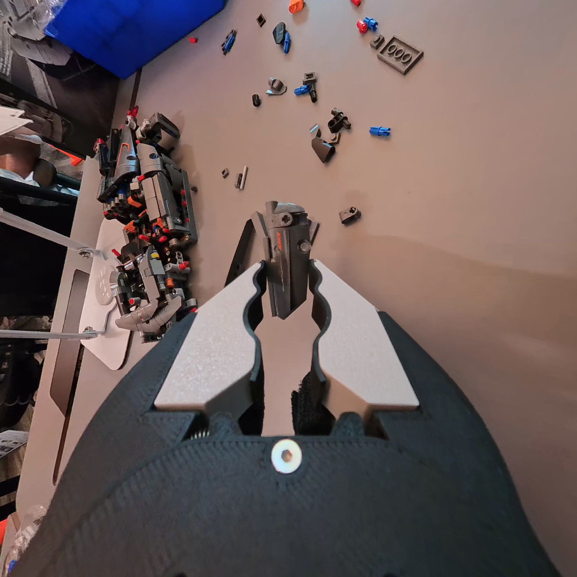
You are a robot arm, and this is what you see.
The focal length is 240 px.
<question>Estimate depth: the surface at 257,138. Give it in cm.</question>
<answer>Roughly 25.0 centimetres from the viewpoint.</answer>
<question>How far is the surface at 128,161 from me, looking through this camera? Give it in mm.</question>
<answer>That's 275 millimetres.</answer>
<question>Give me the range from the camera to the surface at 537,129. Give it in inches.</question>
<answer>Approximately 5.4 inches.</answer>
